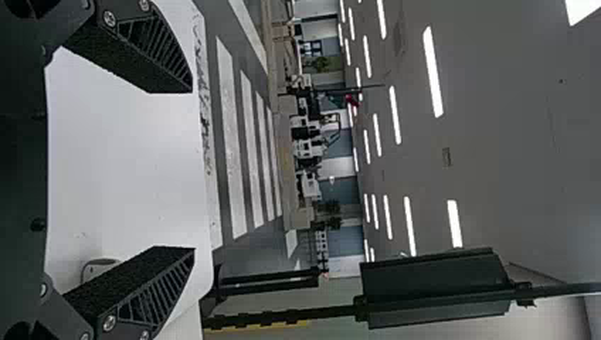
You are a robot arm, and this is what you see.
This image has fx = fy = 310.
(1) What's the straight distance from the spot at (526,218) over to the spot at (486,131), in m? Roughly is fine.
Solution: 0.95m
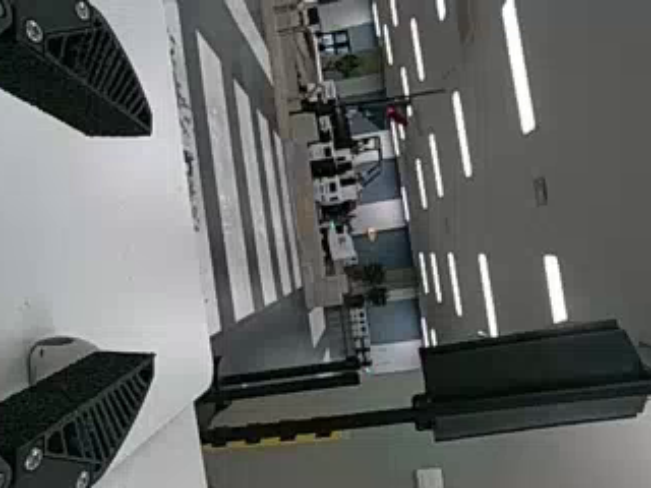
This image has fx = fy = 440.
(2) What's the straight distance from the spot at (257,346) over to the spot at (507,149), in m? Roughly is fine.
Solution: 3.37m
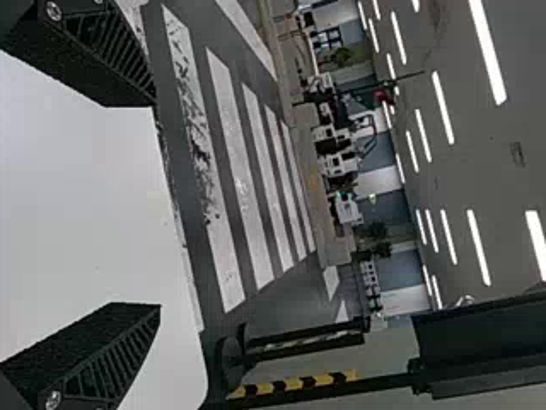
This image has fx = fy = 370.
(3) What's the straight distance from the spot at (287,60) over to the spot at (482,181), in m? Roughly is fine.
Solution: 4.52m
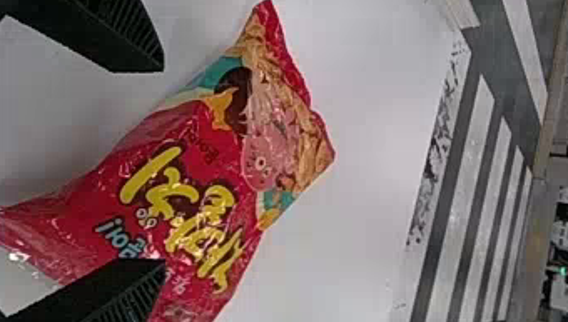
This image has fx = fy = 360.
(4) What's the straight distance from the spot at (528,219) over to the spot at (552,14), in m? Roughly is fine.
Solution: 3.10m
